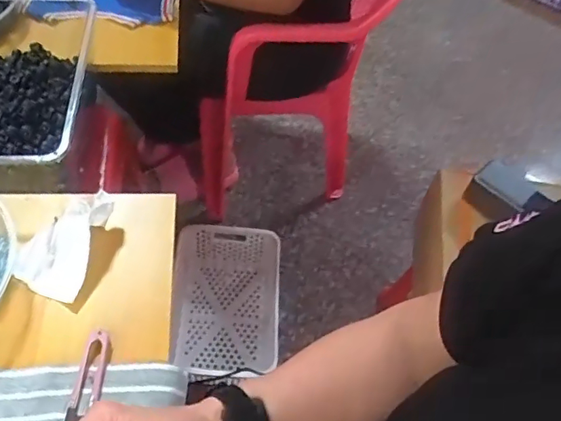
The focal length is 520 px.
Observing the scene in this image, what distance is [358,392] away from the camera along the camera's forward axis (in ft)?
1.398

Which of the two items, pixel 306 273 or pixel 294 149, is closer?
pixel 306 273

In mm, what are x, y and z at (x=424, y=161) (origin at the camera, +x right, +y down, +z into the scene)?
(377, -128, 1399)

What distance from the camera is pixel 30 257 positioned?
20.30 inches

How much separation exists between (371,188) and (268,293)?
39.3 centimetres

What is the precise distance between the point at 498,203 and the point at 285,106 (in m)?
0.467

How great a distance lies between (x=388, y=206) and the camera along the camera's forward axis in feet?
4.251

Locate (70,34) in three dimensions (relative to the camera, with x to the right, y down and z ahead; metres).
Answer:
(-0.340, -0.284, 0.823)

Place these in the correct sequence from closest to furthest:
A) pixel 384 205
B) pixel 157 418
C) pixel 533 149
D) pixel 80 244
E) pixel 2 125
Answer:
pixel 157 418, pixel 80 244, pixel 2 125, pixel 384 205, pixel 533 149

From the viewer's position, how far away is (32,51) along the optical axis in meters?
0.702

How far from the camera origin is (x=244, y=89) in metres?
1.002

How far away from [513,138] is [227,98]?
2.883 ft

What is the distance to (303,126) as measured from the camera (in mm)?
1423

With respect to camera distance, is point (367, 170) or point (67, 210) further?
point (367, 170)

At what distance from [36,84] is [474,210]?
63.3 cm

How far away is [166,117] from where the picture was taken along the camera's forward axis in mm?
1066

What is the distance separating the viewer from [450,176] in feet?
2.689

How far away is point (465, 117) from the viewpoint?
4.973ft

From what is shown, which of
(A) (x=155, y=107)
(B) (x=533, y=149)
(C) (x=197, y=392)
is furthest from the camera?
(B) (x=533, y=149)

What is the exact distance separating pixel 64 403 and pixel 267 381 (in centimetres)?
17.5

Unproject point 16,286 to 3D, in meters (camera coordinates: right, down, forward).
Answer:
(-0.252, 0.073, 0.482)

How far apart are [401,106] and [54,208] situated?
3.977ft

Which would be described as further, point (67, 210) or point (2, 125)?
point (2, 125)
